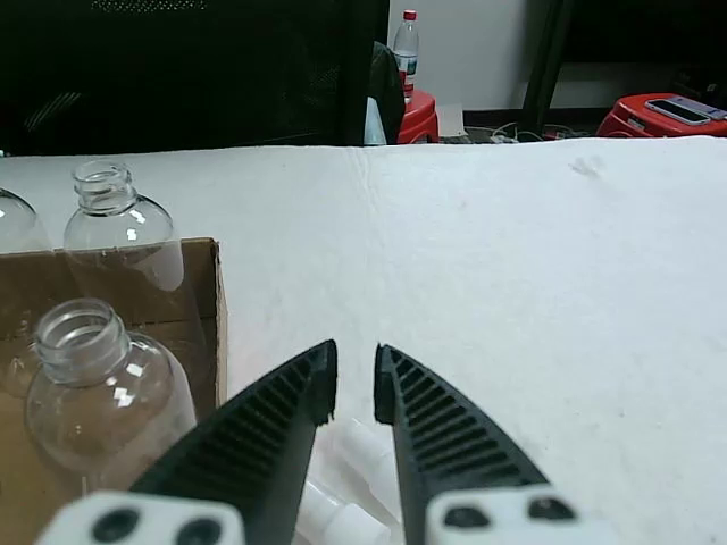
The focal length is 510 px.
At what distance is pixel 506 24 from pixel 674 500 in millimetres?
2125

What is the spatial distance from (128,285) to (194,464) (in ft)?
0.504

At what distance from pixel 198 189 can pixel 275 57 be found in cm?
23.6

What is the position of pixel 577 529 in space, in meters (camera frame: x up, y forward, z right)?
(-0.037, 0.073, 0.029)

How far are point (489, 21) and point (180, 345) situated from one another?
2.078m

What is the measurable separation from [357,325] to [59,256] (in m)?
0.155

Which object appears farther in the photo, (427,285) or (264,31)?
(264,31)

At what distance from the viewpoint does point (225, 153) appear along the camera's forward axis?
1.480 feet

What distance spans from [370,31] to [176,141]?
0.859 feet

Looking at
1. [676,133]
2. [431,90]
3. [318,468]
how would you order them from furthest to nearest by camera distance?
1. [431,90]
2. [676,133]
3. [318,468]

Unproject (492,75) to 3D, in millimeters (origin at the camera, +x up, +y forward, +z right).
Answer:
(830, 2155, 488)

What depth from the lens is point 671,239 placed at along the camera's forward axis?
386 millimetres

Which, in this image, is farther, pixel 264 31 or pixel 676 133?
pixel 676 133

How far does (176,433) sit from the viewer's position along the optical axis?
0.528 ft

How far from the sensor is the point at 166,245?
0.217 m

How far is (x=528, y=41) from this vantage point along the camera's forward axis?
6.802 ft

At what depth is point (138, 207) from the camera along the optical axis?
0.207 m

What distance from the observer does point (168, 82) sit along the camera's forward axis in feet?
1.845

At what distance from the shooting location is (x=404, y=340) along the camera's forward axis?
11.62 inches

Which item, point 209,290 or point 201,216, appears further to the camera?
point 201,216

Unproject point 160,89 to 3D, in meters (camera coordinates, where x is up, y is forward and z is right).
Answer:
(0.203, 0.566, -0.237)

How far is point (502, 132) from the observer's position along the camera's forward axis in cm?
223.1

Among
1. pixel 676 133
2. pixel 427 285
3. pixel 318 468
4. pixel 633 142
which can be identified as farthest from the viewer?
pixel 676 133
